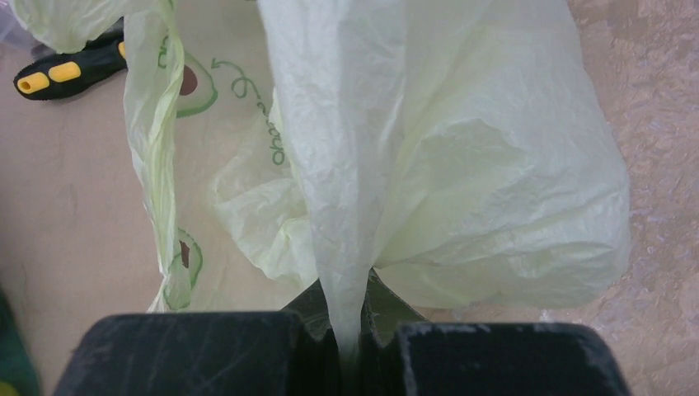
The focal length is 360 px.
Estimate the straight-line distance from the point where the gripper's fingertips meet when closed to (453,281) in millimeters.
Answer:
54

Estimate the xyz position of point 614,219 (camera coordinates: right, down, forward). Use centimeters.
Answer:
(10.2, 0.7, 14.0)

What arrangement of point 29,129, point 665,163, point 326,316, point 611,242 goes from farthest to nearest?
point 29,129, point 665,163, point 611,242, point 326,316

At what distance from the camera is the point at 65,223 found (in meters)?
0.30

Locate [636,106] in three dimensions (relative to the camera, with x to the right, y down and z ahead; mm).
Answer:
(179, -62, 226)

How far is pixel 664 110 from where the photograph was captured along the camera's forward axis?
22.3cm

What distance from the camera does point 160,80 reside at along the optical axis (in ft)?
0.66

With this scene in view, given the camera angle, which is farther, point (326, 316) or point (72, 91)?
point (72, 91)

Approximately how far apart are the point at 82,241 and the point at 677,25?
46.3 centimetres

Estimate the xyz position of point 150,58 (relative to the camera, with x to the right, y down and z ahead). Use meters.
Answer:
(-0.113, -0.080, 0.195)

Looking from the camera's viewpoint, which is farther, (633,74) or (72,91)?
(72,91)

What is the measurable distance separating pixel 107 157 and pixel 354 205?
0.990 ft

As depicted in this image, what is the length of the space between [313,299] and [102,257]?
0.928ft

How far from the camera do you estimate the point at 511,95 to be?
140 millimetres

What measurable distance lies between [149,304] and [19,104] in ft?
0.75

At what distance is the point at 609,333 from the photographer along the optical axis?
21.7 centimetres

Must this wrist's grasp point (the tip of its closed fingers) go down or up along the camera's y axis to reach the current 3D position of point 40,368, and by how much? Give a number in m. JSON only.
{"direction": "down", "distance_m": 0.111}

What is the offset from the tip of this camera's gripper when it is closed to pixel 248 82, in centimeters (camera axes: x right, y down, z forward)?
(-7.4, -11.1, 10.4)

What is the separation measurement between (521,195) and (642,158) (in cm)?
14.4

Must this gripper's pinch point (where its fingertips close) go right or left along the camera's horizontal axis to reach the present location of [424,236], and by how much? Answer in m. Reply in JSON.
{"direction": "right", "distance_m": 0.030}

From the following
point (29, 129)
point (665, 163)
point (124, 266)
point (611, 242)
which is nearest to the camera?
point (611, 242)

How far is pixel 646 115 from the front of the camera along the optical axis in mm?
224

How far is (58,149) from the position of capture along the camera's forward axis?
31.1 cm

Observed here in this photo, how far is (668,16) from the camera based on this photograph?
0.23 meters

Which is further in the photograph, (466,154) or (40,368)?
(40,368)

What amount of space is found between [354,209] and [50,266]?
341 millimetres

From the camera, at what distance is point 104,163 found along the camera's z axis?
11.82 inches
